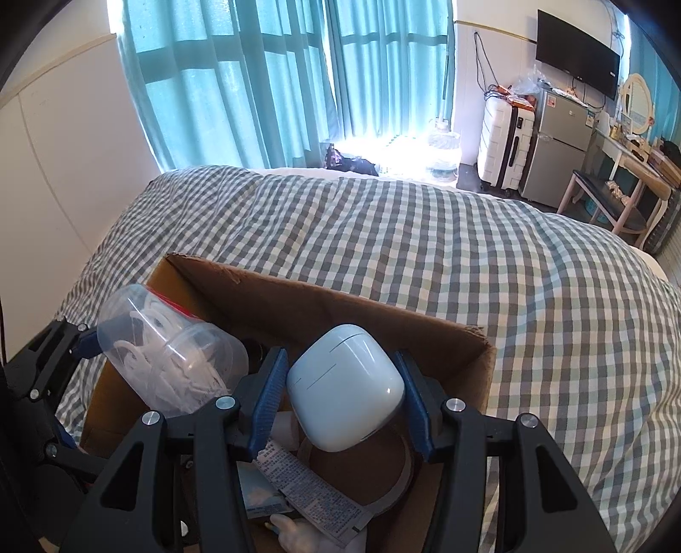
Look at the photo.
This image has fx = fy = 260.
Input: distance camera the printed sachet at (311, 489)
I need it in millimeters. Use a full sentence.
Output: Measured from the camera, the printed sachet at (311, 489) is 123 mm away.
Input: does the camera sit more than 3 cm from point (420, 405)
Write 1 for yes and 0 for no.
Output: 1
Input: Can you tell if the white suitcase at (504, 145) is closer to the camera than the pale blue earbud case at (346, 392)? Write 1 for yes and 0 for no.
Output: 0
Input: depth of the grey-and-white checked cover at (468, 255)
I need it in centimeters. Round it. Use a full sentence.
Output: The grey-and-white checked cover at (468, 255) appears at a camera distance of 23 cm.
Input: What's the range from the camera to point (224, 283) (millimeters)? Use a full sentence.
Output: From the viewpoint of this photo, point (224, 283) is 159 mm away.
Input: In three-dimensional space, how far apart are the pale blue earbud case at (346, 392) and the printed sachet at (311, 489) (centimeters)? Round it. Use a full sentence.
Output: The distance separating the pale blue earbud case at (346, 392) and the printed sachet at (311, 489) is roughly 9 cm.
